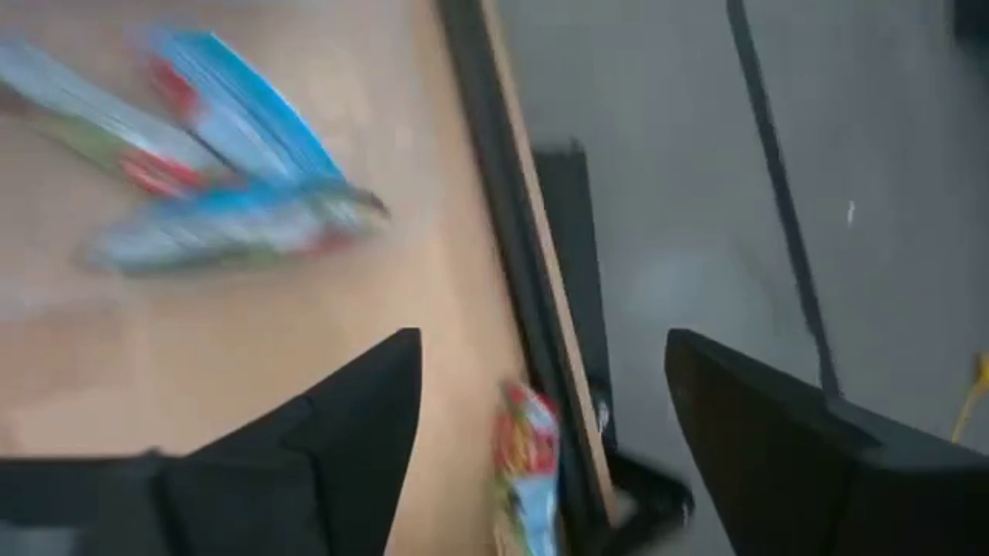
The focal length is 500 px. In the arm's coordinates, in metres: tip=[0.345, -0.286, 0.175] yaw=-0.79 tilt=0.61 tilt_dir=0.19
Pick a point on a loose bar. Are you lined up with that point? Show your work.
Loose bar: at (526, 462)
Where the gripper would land if lowered vertically: (393, 350)
Error right in the picture ≈ 0.071 m
Error up in the picture ≈ -0.062 m
Picture right, in the arm's axes = (cos(yaw), sin(yaw)) = (cos(-0.79), sin(-0.79)) = (0.704, -0.710)
Picture up, in the arm's axes = (-sin(yaw), cos(yaw)) = (0.710, 0.704)
Move = error right · picture right + error up · picture up = 0.071 · (0.704, -0.710) + (-0.062) · (0.710, 0.704) = (0.006, -0.094) m
New position = tip + move = (0.345, -0.286) + (0.006, -0.094) = (0.351, -0.380) m
Length of the move = √(0.006² + (-0.094)²) = 0.094 m
Lined up (within 0.02 m)? 0.094 ≥ 0.02, so no
